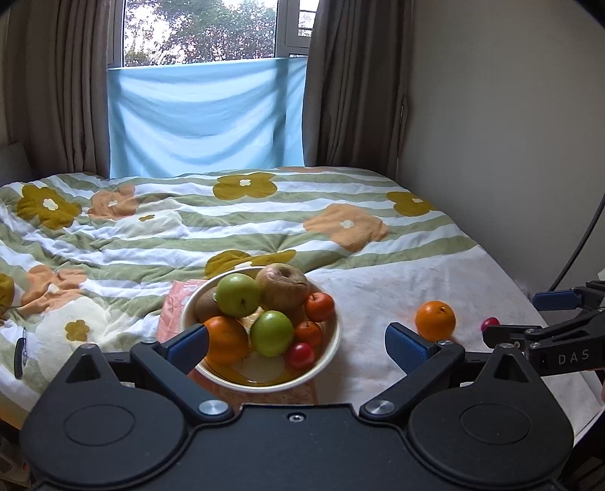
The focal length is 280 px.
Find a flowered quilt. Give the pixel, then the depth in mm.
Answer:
[189, 234], 876 mm

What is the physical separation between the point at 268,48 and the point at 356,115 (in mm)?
624

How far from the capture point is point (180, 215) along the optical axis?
3.048 feet

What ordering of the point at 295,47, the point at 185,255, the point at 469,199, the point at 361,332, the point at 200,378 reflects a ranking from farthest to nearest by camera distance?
the point at 295,47 > the point at 469,199 > the point at 185,255 > the point at 361,332 > the point at 200,378

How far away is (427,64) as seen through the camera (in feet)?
3.46

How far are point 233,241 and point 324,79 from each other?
1.02 m

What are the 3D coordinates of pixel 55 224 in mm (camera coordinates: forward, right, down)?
(767, -913, -142)

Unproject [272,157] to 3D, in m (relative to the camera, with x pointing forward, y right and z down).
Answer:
(1.589, -0.144, -0.621)

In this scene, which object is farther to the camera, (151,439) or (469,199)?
(469,199)

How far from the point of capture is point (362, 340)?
357mm

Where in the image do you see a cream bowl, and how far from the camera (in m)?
(333, 342), 0.315 m

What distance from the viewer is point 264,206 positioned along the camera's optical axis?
1021 millimetres

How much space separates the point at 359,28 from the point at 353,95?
0.40 metres

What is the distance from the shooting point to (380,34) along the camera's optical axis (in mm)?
1085

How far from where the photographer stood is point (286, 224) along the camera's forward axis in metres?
0.94

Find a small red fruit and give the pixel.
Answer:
(490, 323)

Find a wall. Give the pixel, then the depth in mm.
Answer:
[511, 113], 720 mm

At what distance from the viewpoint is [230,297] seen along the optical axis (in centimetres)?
31.3

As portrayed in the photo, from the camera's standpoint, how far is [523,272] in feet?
2.69

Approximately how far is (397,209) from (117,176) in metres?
1.52

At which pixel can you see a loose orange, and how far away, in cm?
(435, 320), 33.9 cm

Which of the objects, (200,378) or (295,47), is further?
(295,47)
